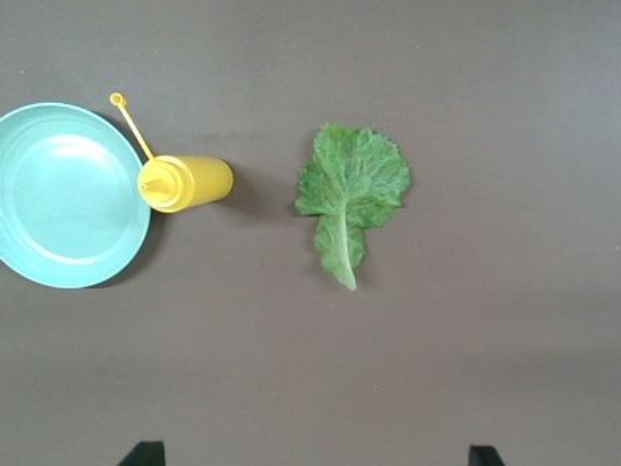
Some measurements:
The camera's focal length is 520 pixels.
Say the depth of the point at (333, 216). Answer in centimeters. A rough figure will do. ~56cm
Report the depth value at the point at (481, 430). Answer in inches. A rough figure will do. ~23in
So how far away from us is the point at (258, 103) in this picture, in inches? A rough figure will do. ~22in
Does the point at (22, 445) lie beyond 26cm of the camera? yes
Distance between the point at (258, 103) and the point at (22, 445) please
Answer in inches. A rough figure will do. ~20in
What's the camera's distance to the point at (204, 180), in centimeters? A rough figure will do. ~48cm
